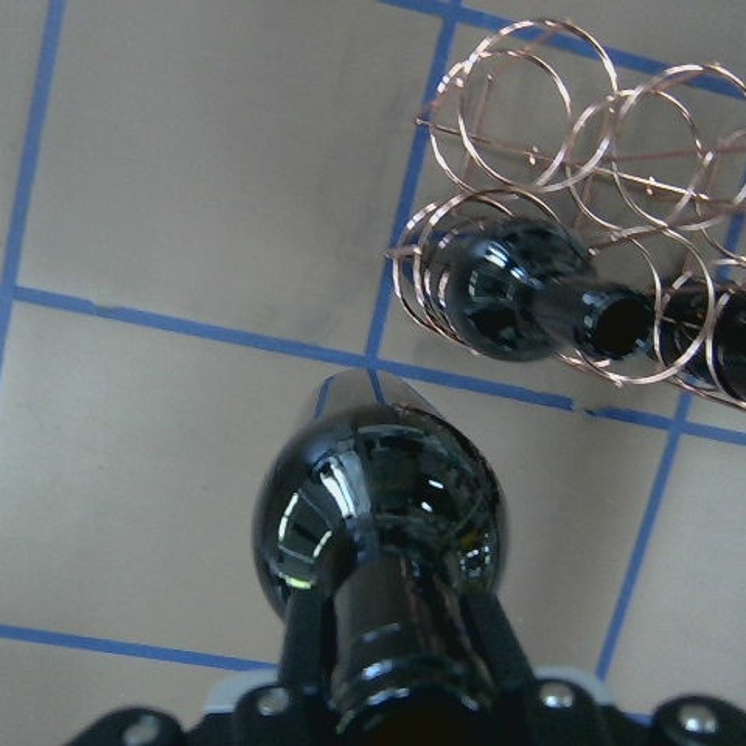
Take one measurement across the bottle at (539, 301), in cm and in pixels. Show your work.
Actual size ≈ 6.5 cm
Opposite edges: (539, 219), (539, 358)
Apparent size = 358 - 219 = 139 px
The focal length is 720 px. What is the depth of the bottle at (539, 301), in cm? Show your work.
Distance from the camera = focal length * actual size / apparent size = 720 * 6.5 / 139 = 33.7 cm
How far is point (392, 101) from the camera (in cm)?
47.4
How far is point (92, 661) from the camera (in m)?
0.52
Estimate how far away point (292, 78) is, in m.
0.47
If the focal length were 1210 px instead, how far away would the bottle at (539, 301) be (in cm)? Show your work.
Distance from the camera = focal length * actual size / apparent size = 1210 * 6.5 / 139 = 56.6 cm
